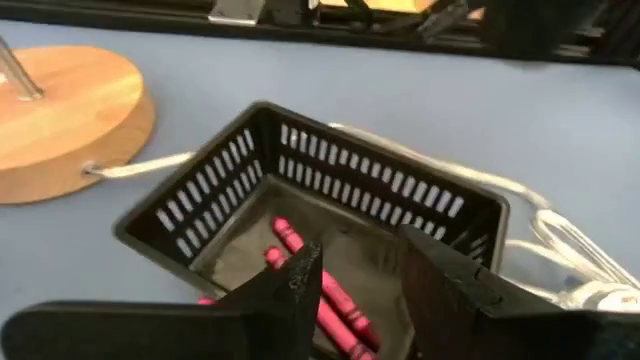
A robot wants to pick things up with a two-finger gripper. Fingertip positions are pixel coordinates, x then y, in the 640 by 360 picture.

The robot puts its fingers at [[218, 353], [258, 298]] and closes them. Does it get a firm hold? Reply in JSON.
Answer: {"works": true}

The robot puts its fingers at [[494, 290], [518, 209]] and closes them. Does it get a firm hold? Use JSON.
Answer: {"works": false, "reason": "slips"}

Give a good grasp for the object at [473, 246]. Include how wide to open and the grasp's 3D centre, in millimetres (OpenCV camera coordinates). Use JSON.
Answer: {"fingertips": [[208, 335], [240, 296]], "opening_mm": 21, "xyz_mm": [-44, 60, 146]}

